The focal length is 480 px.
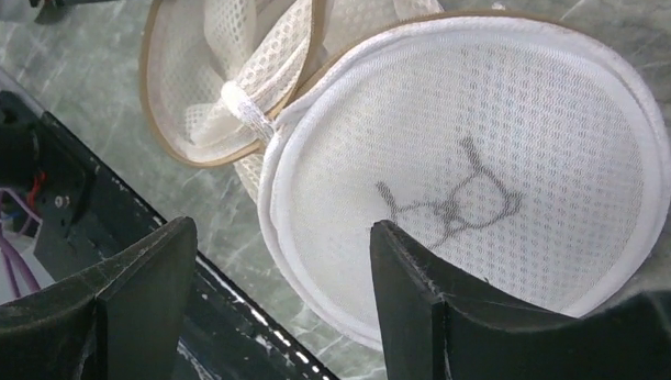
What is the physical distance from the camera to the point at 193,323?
1.130 feet

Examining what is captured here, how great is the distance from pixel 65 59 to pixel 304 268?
38.0 cm

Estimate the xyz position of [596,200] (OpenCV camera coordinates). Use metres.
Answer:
(0.091, 0.004, 0.173)

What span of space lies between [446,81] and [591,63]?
0.04 meters

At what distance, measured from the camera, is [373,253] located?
0.468ft

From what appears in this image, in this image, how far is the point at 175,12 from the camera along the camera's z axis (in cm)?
27.0

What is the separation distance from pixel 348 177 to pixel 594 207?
88mm

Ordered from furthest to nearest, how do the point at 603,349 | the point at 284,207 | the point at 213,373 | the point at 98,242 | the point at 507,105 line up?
the point at 98,242, the point at 213,373, the point at 284,207, the point at 507,105, the point at 603,349

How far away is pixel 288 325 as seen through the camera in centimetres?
30.6

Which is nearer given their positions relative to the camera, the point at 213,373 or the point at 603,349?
the point at 603,349

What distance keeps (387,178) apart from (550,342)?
0.477ft

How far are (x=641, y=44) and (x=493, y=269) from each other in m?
0.12

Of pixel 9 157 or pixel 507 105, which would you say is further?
pixel 9 157

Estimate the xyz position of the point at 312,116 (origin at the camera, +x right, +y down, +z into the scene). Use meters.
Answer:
(-0.009, -0.027, 0.174)

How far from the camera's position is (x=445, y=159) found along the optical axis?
7.17 inches

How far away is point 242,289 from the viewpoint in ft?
1.06

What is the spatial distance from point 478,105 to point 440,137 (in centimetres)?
1.8

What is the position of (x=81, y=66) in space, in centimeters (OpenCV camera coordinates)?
(-24.0, -11.7, 42.9)

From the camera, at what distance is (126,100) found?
39.3cm

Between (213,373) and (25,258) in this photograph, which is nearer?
(213,373)

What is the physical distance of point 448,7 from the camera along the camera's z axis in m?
0.26

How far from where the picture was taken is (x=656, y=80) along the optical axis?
0.696 ft

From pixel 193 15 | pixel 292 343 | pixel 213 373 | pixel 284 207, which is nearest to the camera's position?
pixel 284 207
